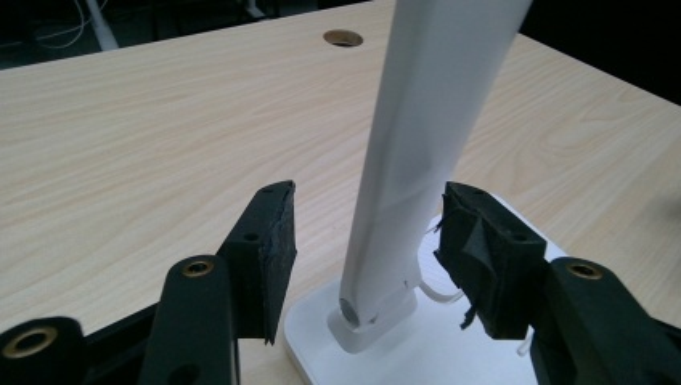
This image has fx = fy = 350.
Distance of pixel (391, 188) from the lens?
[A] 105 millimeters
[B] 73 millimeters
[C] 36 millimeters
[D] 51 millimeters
A
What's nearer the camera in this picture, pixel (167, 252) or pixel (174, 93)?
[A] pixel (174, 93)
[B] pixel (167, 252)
B
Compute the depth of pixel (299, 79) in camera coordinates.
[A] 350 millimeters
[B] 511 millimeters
A
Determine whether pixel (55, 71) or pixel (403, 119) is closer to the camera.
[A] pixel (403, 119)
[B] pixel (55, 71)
A
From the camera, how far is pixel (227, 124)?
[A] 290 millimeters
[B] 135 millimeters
A
